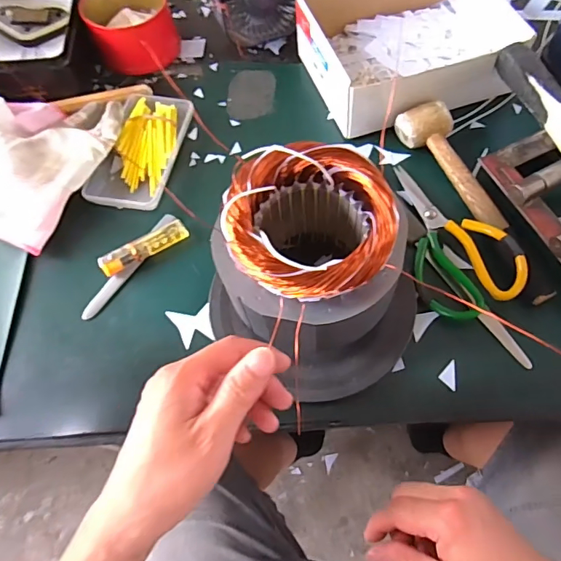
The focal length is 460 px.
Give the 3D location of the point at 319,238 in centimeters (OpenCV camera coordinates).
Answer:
(4.3, -4.3, 45.9)

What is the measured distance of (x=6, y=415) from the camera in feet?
1.46

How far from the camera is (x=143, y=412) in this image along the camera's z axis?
0.977ft

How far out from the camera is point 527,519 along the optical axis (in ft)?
1.63

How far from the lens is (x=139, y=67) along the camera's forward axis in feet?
2.03

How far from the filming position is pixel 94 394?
43.2cm

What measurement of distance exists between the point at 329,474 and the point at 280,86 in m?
0.87

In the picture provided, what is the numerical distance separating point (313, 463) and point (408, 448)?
23.1 cm

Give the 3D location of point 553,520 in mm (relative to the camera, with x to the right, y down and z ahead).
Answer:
(310, 271, 486)

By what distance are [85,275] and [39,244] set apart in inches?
2.20

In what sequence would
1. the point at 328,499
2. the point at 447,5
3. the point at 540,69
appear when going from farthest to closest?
1. the point at 328,499
2. the point at 447,5
3. the point at 540,69

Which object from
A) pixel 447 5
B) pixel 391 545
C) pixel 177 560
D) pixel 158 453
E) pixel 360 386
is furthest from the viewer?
pixel 447 5

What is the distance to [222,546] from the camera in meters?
0.52

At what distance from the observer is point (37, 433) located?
0.43 meters

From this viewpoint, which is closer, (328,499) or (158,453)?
(158,453)

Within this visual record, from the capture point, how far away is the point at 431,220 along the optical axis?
46.8 cm

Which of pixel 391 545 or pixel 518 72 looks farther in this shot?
pixel 518 72

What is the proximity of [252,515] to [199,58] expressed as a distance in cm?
58.5

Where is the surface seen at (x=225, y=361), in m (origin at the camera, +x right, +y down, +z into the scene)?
(-0.033, 0.053, 0.316)

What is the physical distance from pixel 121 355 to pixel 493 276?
0.36 meters

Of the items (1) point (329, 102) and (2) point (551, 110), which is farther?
(1) point (329, 102)

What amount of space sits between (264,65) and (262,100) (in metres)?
0.07

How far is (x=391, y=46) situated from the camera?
22.00 inches
